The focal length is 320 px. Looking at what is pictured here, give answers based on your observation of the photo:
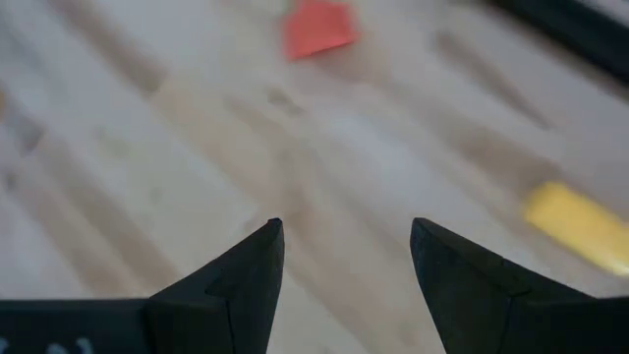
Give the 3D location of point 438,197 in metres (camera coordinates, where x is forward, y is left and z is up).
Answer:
(0.228, -0.087, -0.012)

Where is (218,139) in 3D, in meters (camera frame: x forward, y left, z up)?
(0.277, 0.086, 0.035)

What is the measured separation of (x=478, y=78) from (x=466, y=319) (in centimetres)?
20.1

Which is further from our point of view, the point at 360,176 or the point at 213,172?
the point at 213,172

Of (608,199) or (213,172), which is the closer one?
(608,199)

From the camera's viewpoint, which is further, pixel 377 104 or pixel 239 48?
pixel 239 48

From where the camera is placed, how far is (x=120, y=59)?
309 mm

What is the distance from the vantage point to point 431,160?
23.0 cm

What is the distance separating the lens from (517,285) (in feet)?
0.201

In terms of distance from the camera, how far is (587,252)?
0.613 ft

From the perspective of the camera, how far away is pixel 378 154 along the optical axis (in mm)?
241

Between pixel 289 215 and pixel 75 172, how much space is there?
232mm

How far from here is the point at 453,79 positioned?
229 mm

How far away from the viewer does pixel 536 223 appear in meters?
0.201

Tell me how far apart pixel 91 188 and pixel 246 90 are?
18.6cm

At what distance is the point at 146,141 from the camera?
296 mm

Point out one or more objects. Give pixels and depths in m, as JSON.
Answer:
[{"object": "yellow-orange block", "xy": [580, 225], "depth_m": 0.184}]

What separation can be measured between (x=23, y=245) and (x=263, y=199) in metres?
0.278
